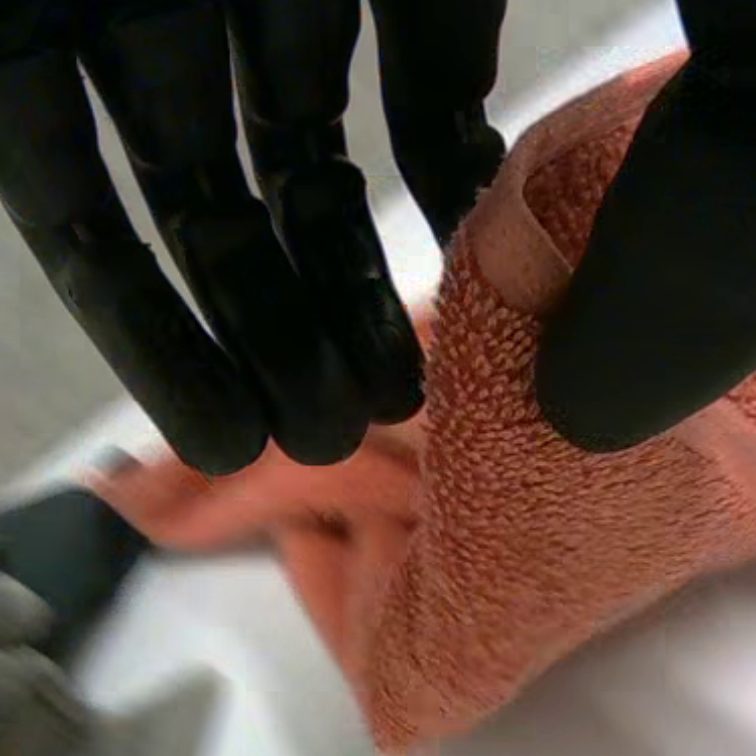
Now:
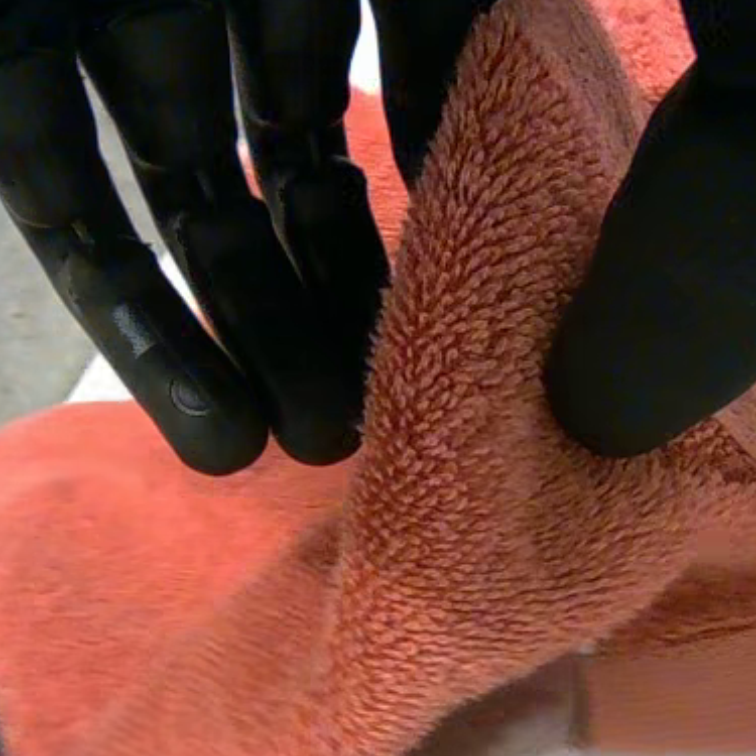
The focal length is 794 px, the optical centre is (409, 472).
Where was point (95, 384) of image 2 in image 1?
hidden
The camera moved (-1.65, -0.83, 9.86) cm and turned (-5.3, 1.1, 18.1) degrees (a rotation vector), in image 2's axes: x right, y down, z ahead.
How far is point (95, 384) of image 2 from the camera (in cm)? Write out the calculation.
Same point in image 1: hidden, so can't triangulate
Estimated depth ≈ 47.5 cm
